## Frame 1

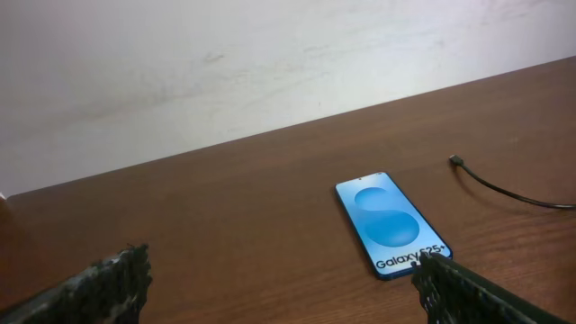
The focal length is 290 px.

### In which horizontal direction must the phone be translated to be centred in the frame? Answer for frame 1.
Left.

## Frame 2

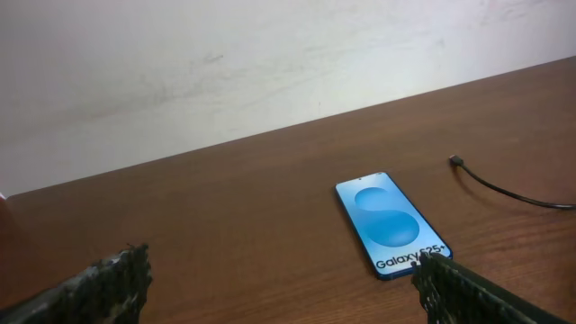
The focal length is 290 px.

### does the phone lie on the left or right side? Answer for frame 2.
Right.

